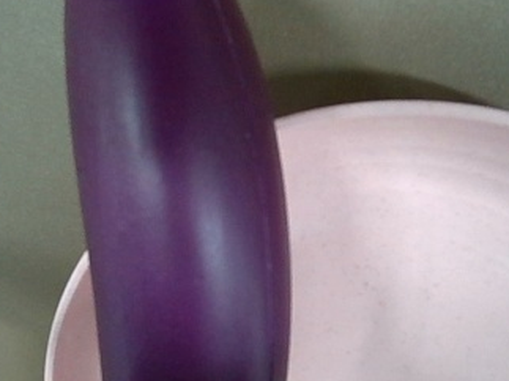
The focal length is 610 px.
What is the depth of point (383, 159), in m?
0.15
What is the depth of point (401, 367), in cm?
17.6
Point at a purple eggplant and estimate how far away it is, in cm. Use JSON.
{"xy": [182, 191], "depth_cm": 9.4}
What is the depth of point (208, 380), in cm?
10.7
